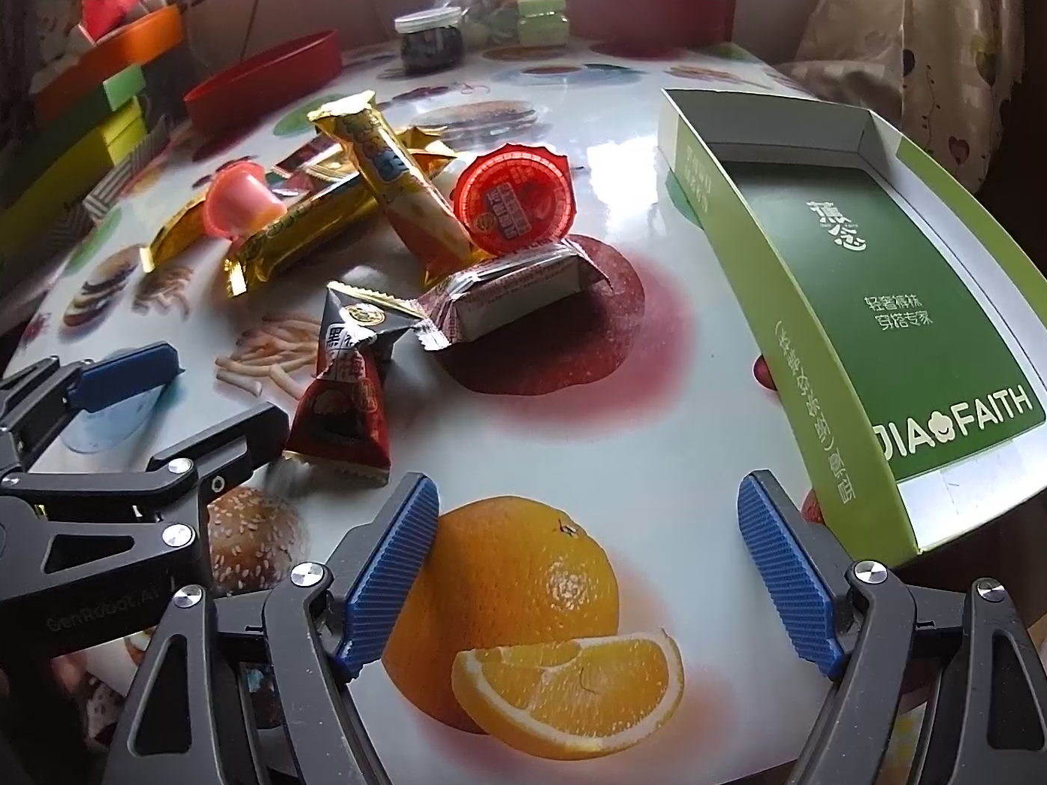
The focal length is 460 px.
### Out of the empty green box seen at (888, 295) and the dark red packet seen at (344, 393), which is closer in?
the dark red packet

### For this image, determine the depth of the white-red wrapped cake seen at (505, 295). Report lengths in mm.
151 millimeters

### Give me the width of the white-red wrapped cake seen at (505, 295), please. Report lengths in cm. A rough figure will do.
2 centimeters

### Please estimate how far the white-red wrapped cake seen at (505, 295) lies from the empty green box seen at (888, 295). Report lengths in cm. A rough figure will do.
16 centimeters

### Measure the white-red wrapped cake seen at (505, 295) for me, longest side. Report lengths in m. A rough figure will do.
0.06 meters

